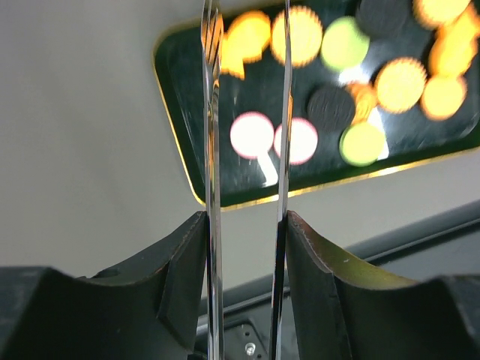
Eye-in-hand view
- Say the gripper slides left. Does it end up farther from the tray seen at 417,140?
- Yep
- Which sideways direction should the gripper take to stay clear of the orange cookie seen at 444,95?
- Left
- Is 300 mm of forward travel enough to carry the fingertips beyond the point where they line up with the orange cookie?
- Yep
